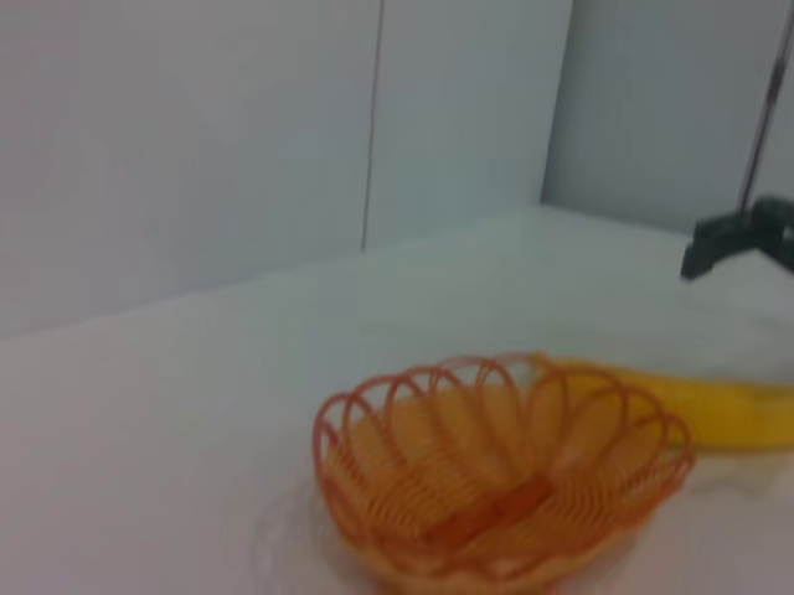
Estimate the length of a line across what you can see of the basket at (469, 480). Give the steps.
Physical size ≈ 15.1 cm
Edge pixels: (318, 484), (692, 464)
Size in pixels = √((692 - 318)² + (484 - 464)²) = 375 px
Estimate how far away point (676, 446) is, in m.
0.397
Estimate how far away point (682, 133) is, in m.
0.904
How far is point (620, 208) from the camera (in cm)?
97.1
